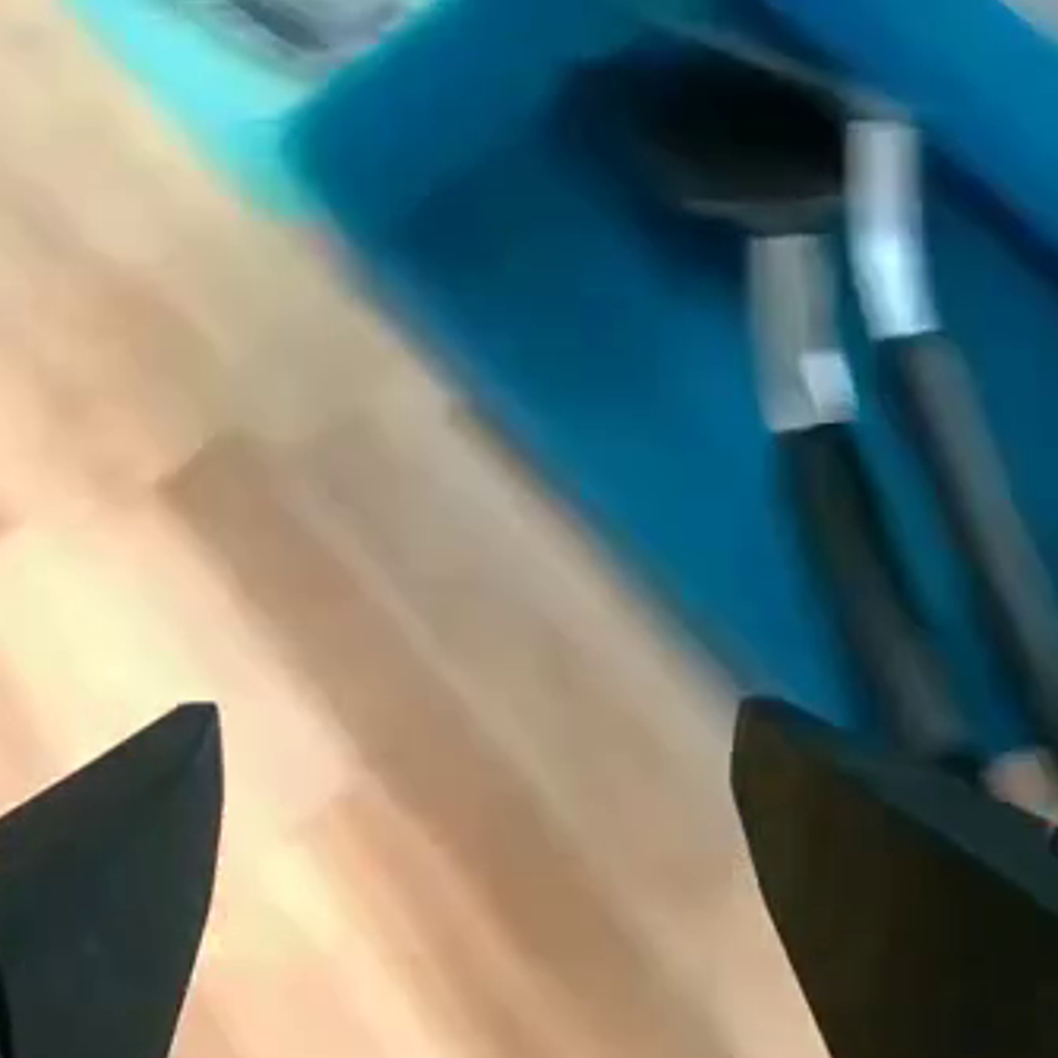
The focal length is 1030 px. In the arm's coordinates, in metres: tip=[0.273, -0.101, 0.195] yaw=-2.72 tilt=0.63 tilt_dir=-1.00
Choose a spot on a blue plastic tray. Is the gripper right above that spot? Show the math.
Blue plastic tray: pixel (475, 121)
Spot straight below the gripper: (508, 803)
Error right in the image ≈ -0.006 m
Error up in the image ≈ 0.224 m
Image right, in the arm's axes = (cos(yaw), sin(yaw)) = (cos(-2.72), sin(-2.72)) = (-0.912, -0.409)
Image up, in the arm's axes = (-sin(yaw), cos(yaw)) = (0.409, -0.912)
Move = error right × image right + error up × image up = -0.006 × (-0.912, -0.409) + 0.224 × (0.409, -0.912) = (0.097, -0.202) m
Target = tip + move = (0.273, -0.101) + (0.097, -0.202) = (0.370, -0.303) m
Distance to move = √(0.097² + (-0.202)²) = 0.224 m
Lined up (within 0.02 m)? 0.224 ≥ 0.02, so no
